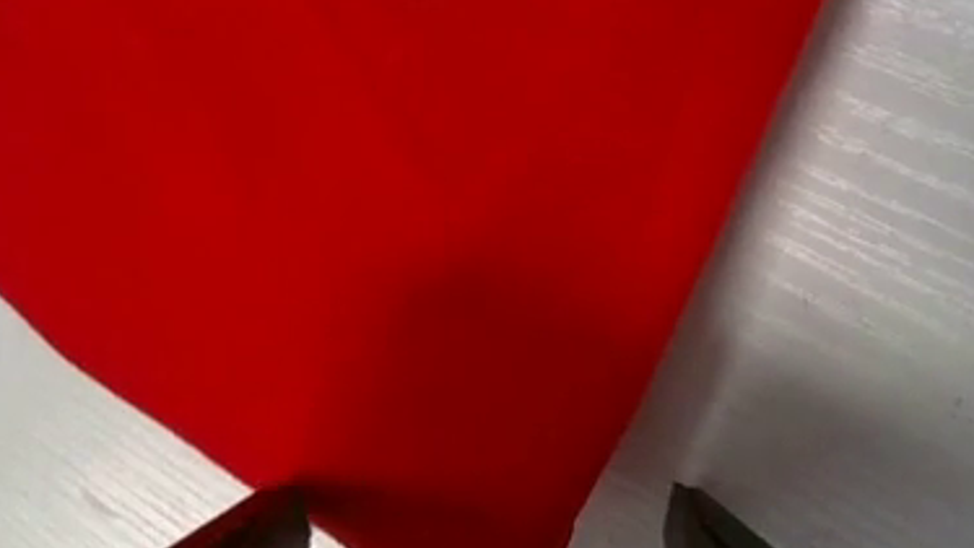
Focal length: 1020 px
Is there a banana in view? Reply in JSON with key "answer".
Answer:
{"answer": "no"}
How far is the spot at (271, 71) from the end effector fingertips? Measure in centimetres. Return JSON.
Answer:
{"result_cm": 7.3}
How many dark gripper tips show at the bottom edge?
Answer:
Two gripper tips
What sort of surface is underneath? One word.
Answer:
Wood
